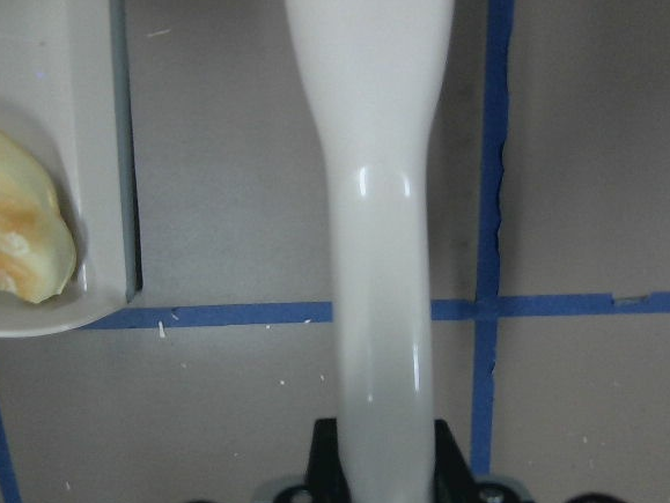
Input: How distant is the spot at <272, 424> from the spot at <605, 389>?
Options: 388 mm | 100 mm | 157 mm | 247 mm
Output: 157 mm
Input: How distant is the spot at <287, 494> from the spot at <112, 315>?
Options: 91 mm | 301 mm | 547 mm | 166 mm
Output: 166 mm
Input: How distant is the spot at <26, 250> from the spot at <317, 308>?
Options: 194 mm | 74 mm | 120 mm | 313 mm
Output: 120 mm
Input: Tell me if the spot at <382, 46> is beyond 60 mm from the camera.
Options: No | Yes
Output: Yes
